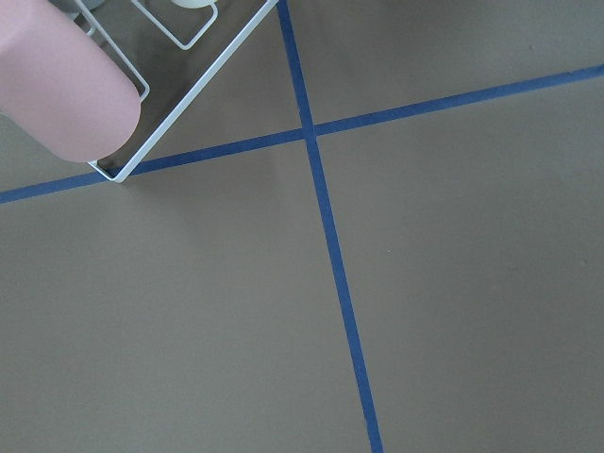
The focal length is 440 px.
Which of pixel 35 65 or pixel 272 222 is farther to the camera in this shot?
pixel 272 222

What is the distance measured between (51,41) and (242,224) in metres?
0.190

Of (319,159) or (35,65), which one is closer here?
(35,65)

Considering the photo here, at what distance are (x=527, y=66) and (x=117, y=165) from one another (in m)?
0.367

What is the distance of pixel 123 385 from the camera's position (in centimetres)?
37.5

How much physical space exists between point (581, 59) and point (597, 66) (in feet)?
0.050

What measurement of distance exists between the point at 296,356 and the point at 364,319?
0.066 metres

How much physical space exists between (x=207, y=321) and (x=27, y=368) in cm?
16.0

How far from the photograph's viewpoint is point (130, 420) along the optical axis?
37.4cm

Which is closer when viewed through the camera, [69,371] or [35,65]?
[35,65]

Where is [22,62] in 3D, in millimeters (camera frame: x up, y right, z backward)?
(91, -153, -239)

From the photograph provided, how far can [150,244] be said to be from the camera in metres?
0.380

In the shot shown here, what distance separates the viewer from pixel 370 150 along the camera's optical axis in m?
0.381

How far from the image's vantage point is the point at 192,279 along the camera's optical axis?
14.89 inches

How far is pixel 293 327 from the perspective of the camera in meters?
0.376

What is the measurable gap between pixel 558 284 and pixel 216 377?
303mm

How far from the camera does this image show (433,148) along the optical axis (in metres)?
0.381

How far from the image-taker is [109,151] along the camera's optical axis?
314 millimetres

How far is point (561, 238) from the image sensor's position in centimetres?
37.7

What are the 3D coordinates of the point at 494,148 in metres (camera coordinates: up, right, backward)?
(0.070, 0.166, -0.380)

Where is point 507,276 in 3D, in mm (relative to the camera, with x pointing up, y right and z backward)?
(-41, 175, -376)
